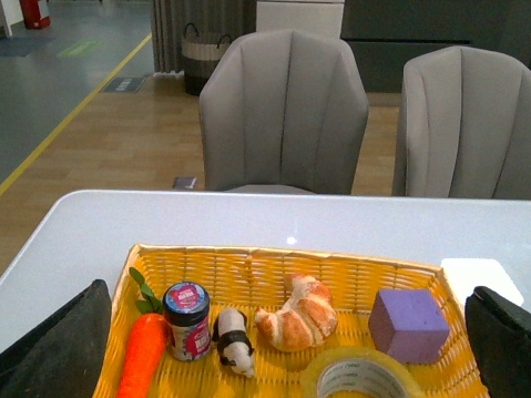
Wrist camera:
| tool tip to the tape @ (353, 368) along axis | 217 mm |
| the carrot position wrt fingertips | left 106 mm, down 278 mm, forward 243 mm |
| approach-axis distance from the jaw tips to the purple cube | 247 mm |
| lateral gap from the jaws to the tape | right 100 mm |
| sideways alignment to the purple cube | right 162 mm |
